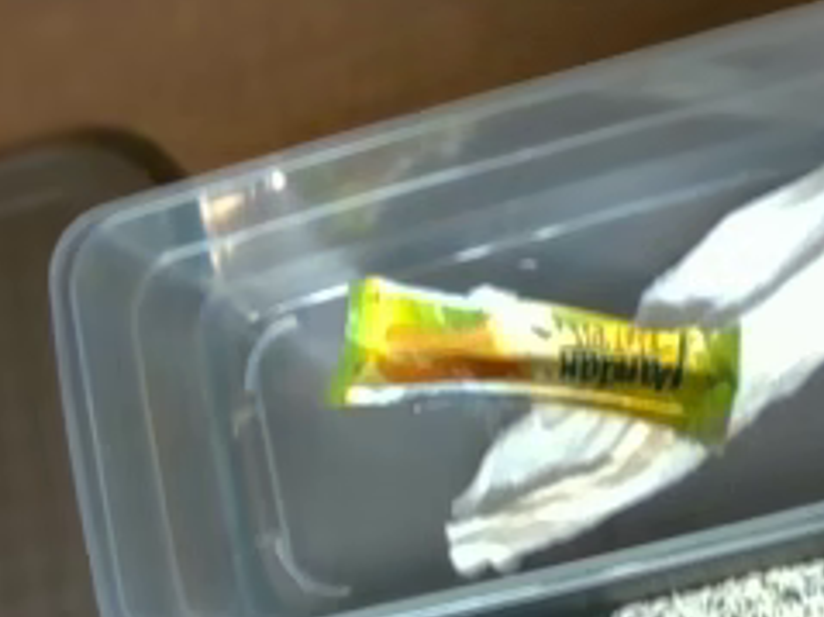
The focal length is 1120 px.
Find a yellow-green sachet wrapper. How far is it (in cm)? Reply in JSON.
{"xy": [443, 346], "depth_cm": 37.0}
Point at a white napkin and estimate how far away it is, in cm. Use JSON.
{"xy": [801, 263], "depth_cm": 36.4}
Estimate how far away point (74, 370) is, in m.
0.309
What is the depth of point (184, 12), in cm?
43.9
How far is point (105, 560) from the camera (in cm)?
29.6
